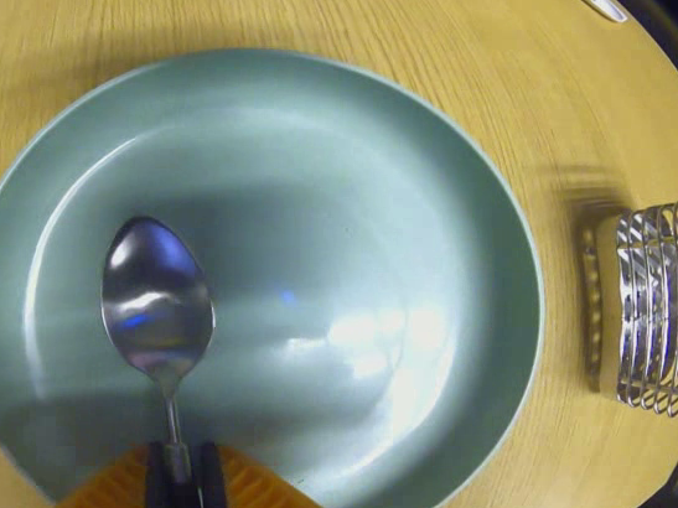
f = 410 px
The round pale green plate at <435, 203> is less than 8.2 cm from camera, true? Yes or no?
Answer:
No
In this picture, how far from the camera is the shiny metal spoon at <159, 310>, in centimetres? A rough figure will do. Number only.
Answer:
13
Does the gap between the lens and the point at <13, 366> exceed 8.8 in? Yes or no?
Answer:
No
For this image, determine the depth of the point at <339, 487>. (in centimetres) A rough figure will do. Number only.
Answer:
14
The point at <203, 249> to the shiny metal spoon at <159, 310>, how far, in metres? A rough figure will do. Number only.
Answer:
0.03
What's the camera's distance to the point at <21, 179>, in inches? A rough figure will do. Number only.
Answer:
4
